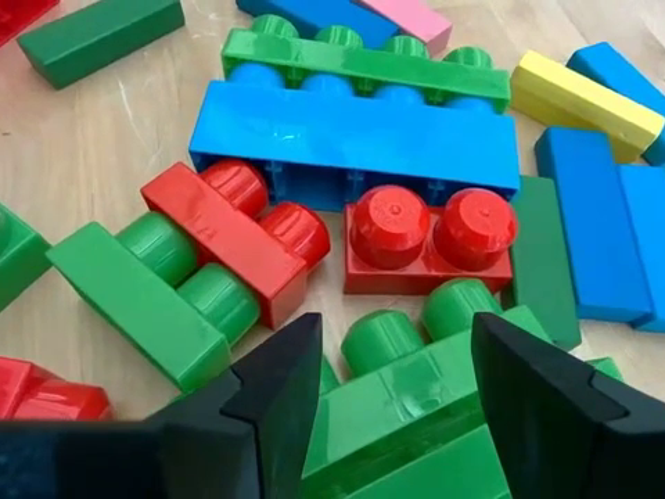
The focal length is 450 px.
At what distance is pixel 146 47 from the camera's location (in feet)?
0.783

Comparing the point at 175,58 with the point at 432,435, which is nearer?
the point at 432,435

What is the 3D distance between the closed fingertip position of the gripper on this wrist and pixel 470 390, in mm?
42

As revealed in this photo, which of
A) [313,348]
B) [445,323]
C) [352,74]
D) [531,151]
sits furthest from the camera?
[531,151]

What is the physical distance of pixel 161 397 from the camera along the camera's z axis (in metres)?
0.158

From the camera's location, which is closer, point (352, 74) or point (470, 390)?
point (470, 390)

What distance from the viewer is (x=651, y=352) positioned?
6.73 inches

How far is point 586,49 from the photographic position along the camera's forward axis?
0.755 ft

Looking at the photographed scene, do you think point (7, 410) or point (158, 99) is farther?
point (158, 99)

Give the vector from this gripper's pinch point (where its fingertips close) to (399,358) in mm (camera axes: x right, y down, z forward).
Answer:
(5, 14, 30)

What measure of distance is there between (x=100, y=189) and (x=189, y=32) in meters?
0.105

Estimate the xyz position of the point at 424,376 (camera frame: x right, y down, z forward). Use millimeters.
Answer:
(28, 39, 135)

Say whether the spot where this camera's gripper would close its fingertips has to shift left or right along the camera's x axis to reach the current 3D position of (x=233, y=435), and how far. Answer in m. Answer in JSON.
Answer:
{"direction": "left", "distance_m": 0.028}

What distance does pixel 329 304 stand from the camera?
17.7 cm

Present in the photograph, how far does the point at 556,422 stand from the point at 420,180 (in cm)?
11.7

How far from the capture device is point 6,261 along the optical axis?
162 millimetres

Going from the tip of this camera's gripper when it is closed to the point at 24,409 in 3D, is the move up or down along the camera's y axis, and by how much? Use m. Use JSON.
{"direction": "down", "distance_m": 0.026}

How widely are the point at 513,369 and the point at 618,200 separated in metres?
0.147

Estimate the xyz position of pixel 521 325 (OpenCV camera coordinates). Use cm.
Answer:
(6.1, 2.4, 14.3)

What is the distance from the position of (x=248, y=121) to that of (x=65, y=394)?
112 mm

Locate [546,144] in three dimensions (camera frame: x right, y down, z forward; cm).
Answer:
(9.9, -4.8, 20.3)

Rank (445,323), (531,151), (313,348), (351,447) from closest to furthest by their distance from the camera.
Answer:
(313,348), (351,447), (445,323), (531,151)

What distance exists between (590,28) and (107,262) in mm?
292

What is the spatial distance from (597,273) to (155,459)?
0.179 metres

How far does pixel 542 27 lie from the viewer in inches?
10.36

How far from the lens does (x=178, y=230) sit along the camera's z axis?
0.527ft

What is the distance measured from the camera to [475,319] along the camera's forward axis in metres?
0.102
